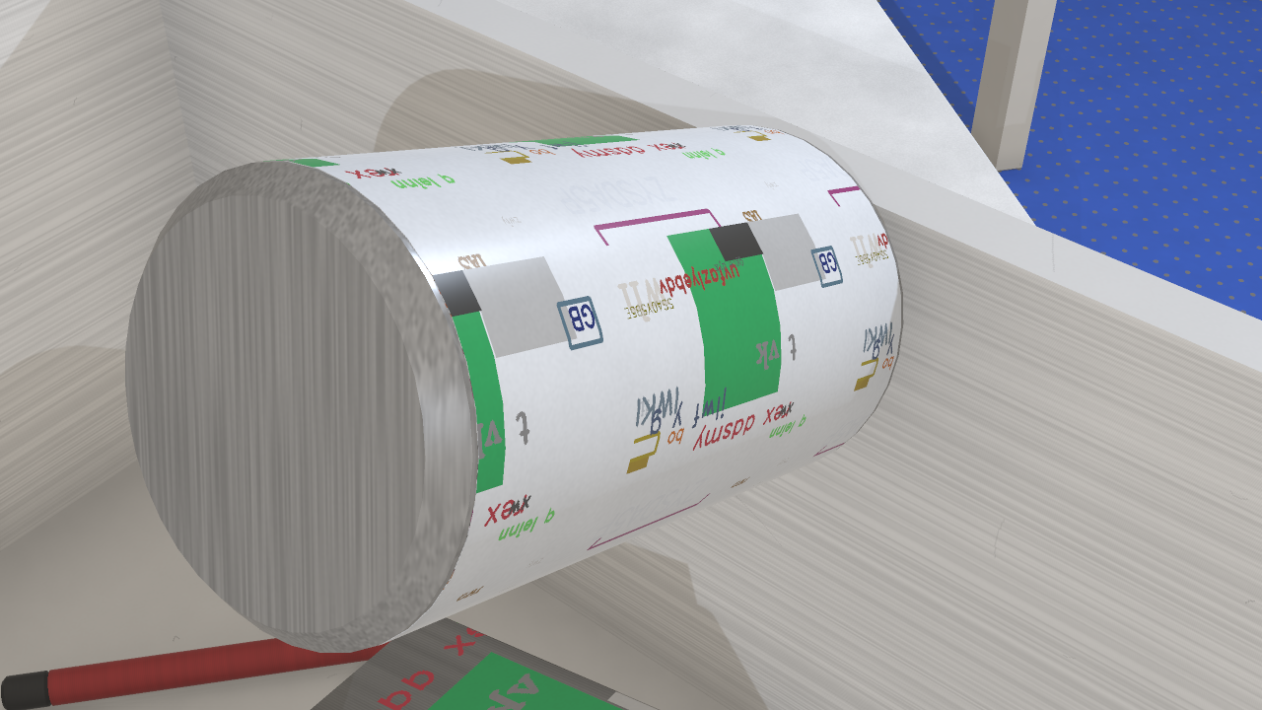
pixel x=290, y=213 distance from the pen at x=166, y=673: 24 centimetres
direct distance pixel x=510, y=610–the can at x=493, y=361: 24 centimetres
pixel x=26, y=469–pixel x=581, y=574 distance: 16 centimetres
camera-nearest of the pen at x=166, y=673 and the can at x=493, y=361: The can
camera-to-pixel x=26, y=469 distance: 44 centimetres
pixel x=581, y=574 observed depth: 42 centimetres
